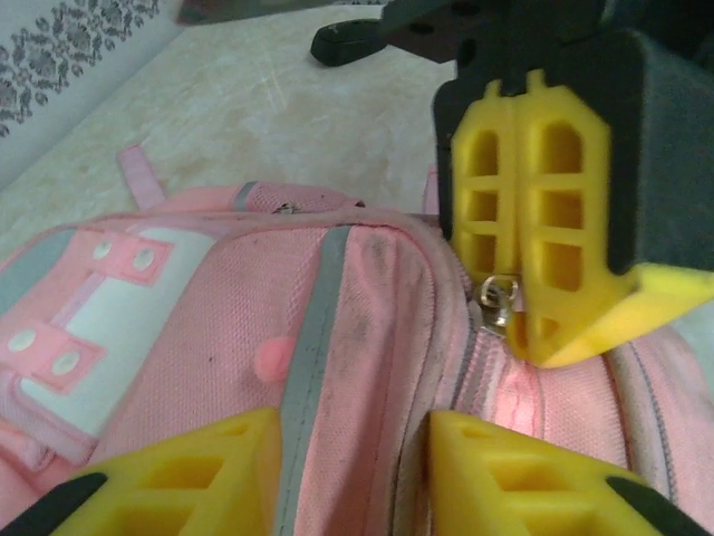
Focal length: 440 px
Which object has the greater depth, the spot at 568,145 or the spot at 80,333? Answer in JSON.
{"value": "spot at 80,333"}
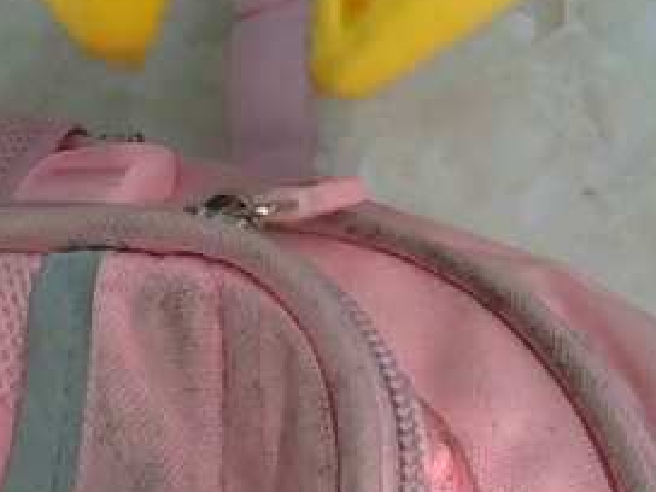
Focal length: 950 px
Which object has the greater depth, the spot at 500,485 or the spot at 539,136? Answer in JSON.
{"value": "spot at 539,136"}
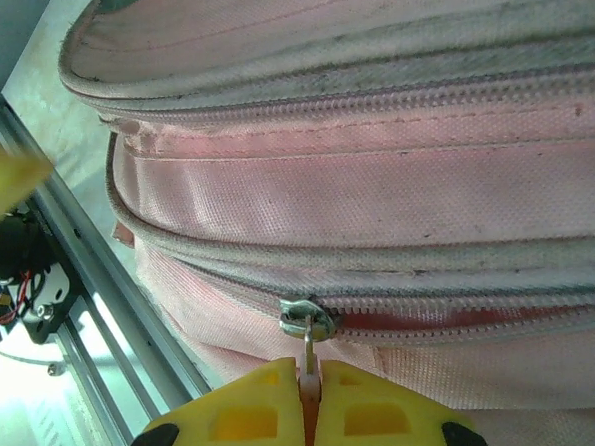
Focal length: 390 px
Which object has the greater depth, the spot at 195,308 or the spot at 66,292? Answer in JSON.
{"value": "spot at 66,292"}
